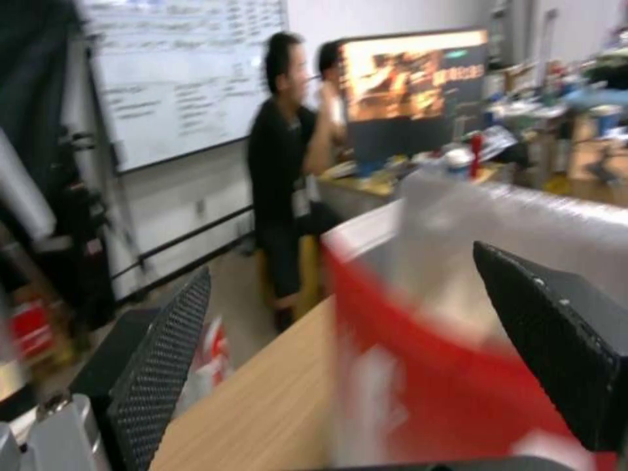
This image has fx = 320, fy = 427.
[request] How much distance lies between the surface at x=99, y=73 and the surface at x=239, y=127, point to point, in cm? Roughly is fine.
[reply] Around 96 centimetres, point to point.
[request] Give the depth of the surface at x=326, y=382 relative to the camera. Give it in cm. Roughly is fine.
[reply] Depth: 57 centimetres.
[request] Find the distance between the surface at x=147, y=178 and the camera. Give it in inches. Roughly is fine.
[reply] Looks like 91 inches.
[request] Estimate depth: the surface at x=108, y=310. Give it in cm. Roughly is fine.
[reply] Approximately 217 centimetres.
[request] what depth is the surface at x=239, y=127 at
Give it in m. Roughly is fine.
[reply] Maybe 2.55 metres.
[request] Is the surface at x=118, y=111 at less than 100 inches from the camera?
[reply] yes
